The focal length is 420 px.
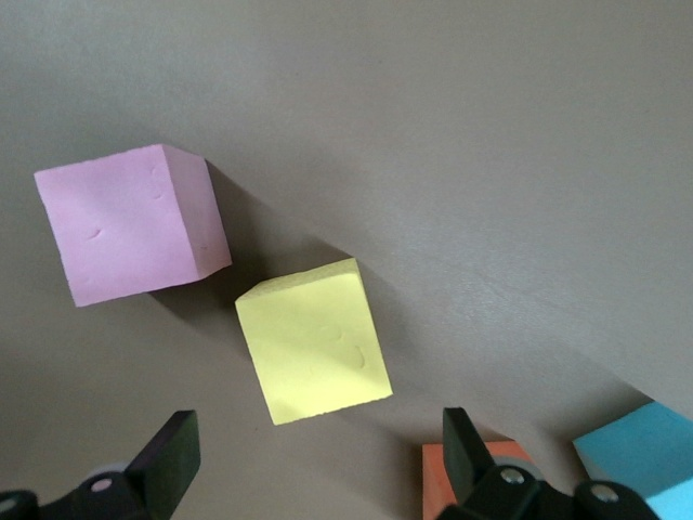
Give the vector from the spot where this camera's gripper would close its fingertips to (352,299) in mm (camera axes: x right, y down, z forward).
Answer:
(12, -42, 29)

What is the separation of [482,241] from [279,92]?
0.146 m

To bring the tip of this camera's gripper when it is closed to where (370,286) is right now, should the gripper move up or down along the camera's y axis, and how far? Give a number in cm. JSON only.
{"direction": "up", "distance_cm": 4.5}

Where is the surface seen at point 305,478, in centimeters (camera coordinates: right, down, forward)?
(-2.7, 13.7, 26.3)

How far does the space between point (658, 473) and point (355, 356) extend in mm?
173

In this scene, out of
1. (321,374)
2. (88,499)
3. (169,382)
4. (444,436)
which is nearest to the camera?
(88,499)

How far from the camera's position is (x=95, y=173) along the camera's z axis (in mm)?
184

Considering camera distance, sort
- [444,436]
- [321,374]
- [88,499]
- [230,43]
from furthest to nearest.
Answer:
[230,43] → [321,374] → [444,436] → [88,499]

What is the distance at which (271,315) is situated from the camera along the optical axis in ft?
0.633

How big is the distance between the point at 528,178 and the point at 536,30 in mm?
83

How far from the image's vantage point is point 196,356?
0.254 m

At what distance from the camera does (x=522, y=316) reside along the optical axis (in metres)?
0.254

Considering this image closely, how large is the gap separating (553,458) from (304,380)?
18.0 cm

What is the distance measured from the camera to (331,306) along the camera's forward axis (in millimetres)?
193

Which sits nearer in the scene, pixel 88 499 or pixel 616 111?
pixel 88 499

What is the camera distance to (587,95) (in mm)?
240

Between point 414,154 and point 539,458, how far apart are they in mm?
206

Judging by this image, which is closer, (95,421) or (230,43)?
(230,43)

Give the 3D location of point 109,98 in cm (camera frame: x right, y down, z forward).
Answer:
(-13.6, -9.4, 23.7)

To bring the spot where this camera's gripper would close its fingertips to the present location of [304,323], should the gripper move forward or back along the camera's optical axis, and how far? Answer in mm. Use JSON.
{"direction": "forward", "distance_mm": 29}

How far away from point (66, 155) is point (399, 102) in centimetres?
19.4

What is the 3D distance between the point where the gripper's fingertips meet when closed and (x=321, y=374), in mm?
33

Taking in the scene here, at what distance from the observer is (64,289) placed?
0.816 ft

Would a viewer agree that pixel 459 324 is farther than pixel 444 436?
Yes

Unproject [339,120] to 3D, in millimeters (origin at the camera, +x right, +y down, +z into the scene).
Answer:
(-5, -81, 240)

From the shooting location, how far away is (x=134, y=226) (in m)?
0.186

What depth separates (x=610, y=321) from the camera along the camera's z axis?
255 millimetres
